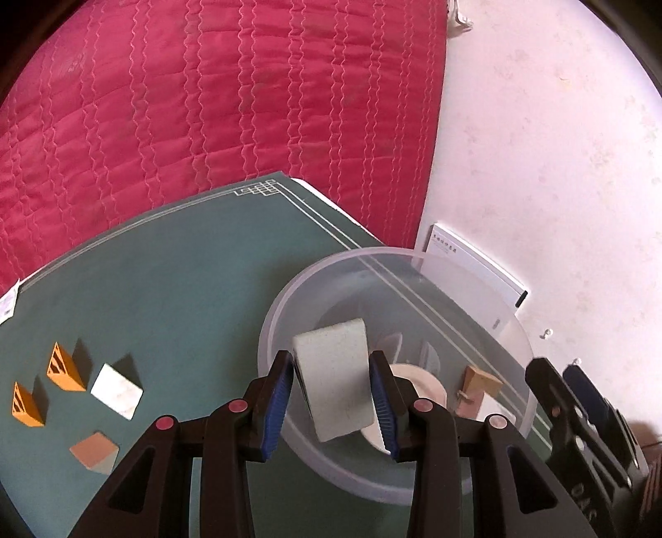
The range from the camera to point (397, 344) is 20.6cm.
In the real scene, point (467, 311) and point (213, 383) are separated by 24.9cm, point to point.
Comparing how far point (213, 383) and point (467, 311) are from the camera, the farther is point (467, 311).
The straight-line distance between point (303, 242) and point (397, 344) is 17.5cm.
Of the pair point (451, 337) and point (303, 242), the one farther out is point (303, 242).
The actual distance between point (186, 180) and point (316, 242) is close to 30.6cm.
